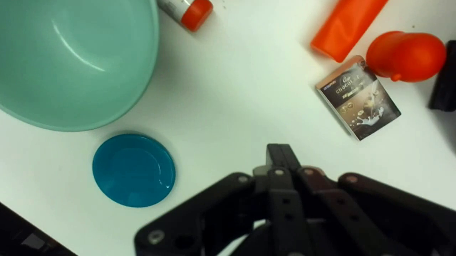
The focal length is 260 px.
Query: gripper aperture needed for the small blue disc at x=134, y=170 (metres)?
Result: Approximately 0.101m.
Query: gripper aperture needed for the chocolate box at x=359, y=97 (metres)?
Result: Approximately 0.054m.
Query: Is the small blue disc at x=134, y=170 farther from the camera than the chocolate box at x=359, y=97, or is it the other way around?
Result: The small blue disc.
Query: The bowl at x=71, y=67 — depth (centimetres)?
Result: Approximately 27.4cm.
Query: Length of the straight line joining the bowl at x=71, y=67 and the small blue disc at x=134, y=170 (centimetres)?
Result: Approximately 13.5cm.
